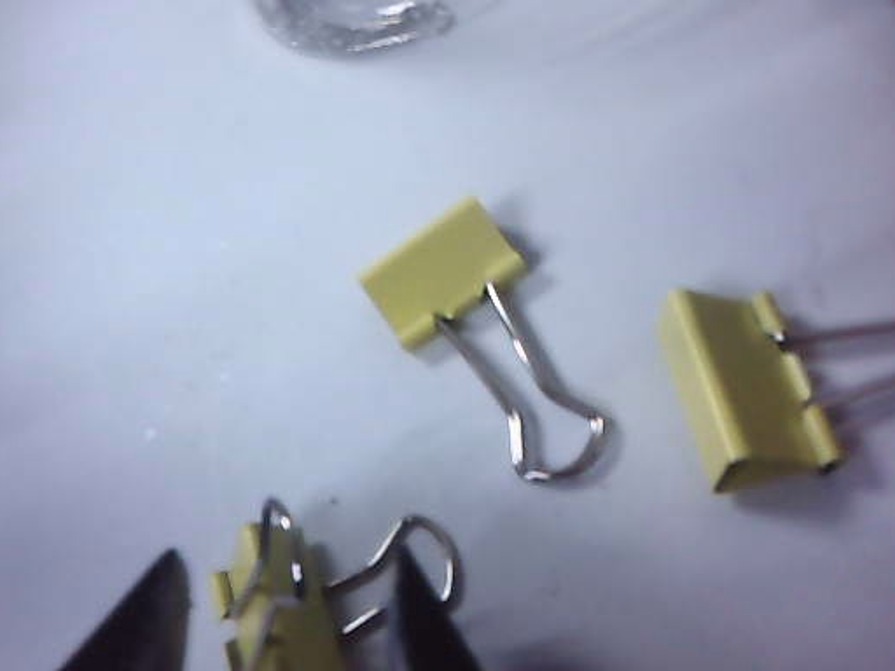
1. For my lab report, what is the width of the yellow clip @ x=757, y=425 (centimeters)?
About 1.6 cm
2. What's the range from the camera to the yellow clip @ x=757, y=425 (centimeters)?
About 10.1 cm
